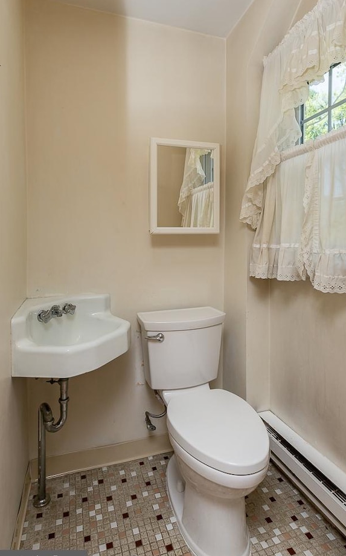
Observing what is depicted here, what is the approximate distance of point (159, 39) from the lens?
5.51 ft

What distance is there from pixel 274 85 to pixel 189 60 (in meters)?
0.56

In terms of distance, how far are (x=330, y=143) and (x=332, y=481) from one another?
4.20 ft

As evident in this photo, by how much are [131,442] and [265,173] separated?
1.53m

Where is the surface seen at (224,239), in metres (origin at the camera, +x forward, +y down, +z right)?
(1.85, -0.22, 0.29)

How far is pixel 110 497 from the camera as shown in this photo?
1507 millimetres

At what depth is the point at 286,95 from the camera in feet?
4.44

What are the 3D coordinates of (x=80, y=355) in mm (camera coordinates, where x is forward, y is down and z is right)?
(1164, 273, -326)

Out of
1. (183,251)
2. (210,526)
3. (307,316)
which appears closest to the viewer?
(210,526)

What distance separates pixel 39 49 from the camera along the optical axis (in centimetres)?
150

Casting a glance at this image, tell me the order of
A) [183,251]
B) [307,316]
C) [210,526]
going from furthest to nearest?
[183,251], [307,316], [210,526]

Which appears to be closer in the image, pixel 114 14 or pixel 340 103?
pixel 340 103

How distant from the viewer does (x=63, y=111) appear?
5.09 ft

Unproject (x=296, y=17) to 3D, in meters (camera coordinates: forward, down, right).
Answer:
(1.47, -1.20, 0.57)

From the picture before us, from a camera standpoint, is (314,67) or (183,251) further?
(183,251)

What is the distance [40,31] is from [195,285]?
1433 mm

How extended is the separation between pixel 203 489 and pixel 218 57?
6.82 ft

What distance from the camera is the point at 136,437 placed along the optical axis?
1776mm

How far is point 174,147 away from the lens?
1.64m

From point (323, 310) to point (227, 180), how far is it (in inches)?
34.6

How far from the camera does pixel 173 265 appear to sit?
1778mm

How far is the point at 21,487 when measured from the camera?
139cm

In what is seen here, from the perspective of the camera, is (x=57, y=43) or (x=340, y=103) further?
(x=57, y=43)
